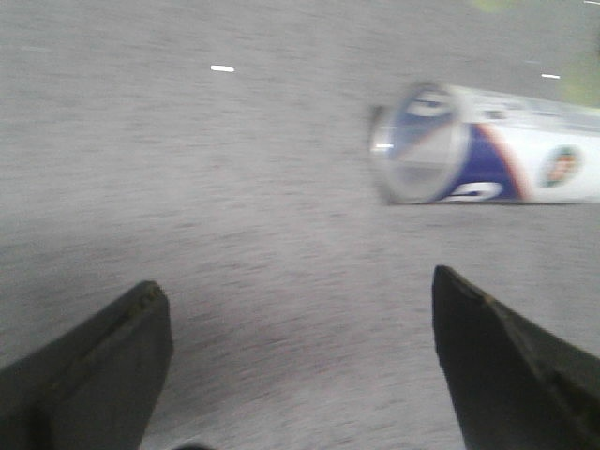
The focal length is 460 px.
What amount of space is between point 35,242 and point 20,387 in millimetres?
171

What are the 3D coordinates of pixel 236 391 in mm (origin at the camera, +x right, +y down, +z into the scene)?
(-32, 93, 230)

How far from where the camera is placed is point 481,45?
0.434m

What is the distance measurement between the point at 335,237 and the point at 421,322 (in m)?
0.077

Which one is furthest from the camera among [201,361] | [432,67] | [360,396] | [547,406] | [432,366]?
[432,67]

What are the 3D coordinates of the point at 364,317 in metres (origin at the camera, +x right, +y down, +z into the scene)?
(0.038, 0.068, 0.276)

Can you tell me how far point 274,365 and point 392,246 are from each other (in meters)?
0.112

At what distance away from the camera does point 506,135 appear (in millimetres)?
275

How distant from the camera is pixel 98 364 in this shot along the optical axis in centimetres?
7.6

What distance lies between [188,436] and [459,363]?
0.527 feet

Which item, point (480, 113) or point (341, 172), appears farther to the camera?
point (341, 172)

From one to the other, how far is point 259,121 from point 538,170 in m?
0.180

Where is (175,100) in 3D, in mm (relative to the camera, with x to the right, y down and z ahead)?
(-74, -61, 274)

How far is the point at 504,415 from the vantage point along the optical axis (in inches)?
3.20

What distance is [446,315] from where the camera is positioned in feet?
0.356

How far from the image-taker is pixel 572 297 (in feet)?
1.200

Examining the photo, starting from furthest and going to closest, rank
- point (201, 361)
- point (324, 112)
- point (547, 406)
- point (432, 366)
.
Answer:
point (324, 112) → point (432, 366) → point (201, 361) → point (547, 406)

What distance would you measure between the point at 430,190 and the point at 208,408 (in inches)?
6.85

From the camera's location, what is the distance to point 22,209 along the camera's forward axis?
0.218 m

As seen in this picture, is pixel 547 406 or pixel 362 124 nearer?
pixel 547 406

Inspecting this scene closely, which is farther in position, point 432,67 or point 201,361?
point 432,67

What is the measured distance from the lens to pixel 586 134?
1.017ft

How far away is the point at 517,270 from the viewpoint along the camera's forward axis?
34.8cm
